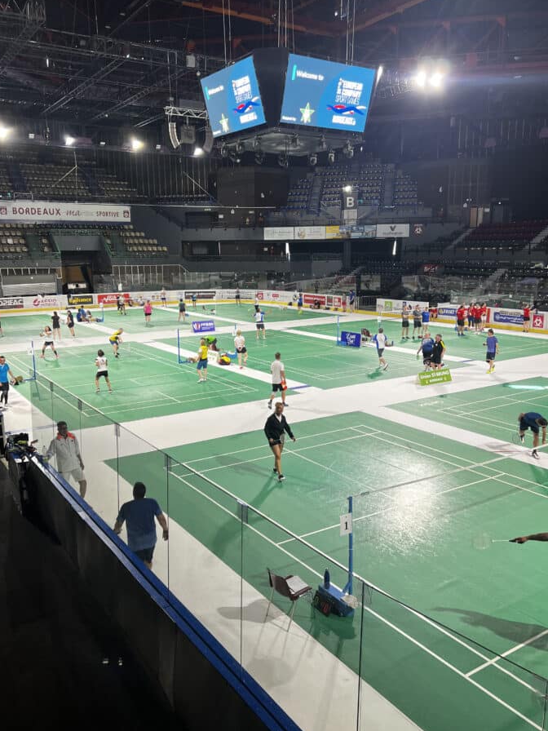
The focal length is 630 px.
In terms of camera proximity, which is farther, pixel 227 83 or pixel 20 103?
pixel 20 103

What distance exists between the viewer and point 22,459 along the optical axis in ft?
38.4

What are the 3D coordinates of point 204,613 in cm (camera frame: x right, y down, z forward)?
(-80, 286, 721)

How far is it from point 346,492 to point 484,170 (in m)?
48.9

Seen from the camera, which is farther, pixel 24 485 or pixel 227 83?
pixel 227 83

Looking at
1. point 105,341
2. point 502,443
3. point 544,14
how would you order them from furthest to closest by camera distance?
point 544,14
point 105,341
point 502,443

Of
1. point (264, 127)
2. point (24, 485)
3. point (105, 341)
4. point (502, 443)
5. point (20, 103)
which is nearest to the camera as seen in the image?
point (24, 485)

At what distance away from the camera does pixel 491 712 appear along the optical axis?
5.01 m

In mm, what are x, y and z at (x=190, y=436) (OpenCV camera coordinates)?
(-2151, 1838, 16134)

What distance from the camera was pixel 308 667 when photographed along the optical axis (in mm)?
6661

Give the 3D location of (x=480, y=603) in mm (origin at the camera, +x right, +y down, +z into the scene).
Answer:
(2769, 3184, 8365)

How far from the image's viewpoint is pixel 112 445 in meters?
9.63

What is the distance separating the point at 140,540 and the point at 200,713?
2.41 metres

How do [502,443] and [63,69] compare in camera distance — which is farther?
[63,69]

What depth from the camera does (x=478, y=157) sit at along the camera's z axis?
54.4 metres

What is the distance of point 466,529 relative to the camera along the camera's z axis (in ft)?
35.2

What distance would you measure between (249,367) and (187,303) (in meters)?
30.4

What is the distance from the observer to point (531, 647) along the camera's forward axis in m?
7.47

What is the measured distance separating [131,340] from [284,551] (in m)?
28.1

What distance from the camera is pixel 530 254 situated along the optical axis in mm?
47049

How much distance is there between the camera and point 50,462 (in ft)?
37.1

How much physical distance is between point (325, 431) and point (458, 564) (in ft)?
24.6

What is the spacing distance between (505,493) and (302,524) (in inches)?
171
